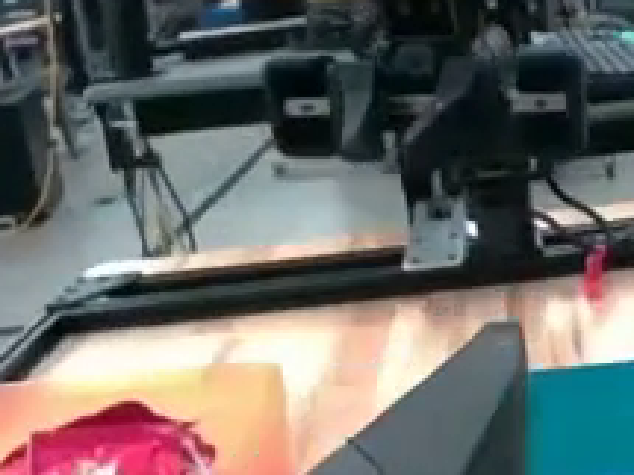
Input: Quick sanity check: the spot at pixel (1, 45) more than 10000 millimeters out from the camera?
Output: No
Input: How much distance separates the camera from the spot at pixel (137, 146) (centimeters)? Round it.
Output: About 128 centimeters
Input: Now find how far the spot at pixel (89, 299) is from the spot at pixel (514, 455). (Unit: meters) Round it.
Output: About 0.82 meters
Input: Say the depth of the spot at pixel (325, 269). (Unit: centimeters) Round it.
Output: About 85 centimeters
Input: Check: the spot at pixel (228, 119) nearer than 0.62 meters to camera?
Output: No
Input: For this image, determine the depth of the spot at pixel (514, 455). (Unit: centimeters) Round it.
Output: About 9 centimeters
